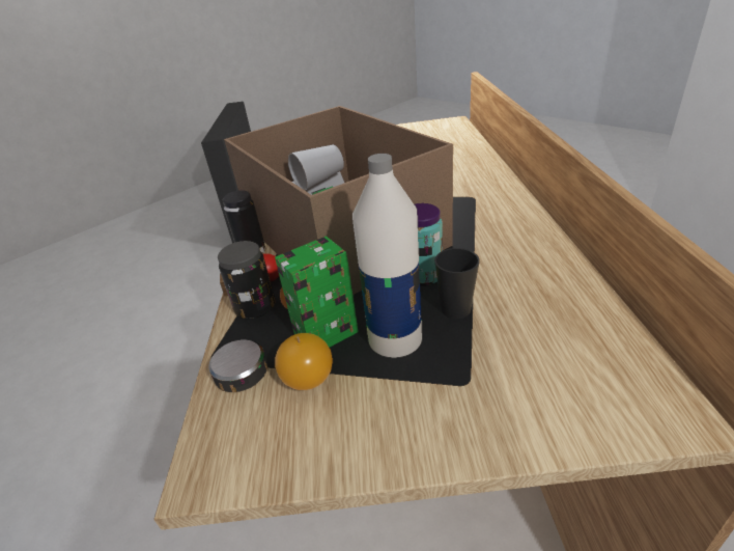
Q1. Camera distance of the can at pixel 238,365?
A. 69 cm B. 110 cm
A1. A

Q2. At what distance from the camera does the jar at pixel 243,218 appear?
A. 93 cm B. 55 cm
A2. A

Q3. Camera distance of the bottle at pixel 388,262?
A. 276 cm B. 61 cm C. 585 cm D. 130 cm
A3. B

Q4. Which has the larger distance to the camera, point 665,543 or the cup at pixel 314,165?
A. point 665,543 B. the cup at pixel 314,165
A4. B

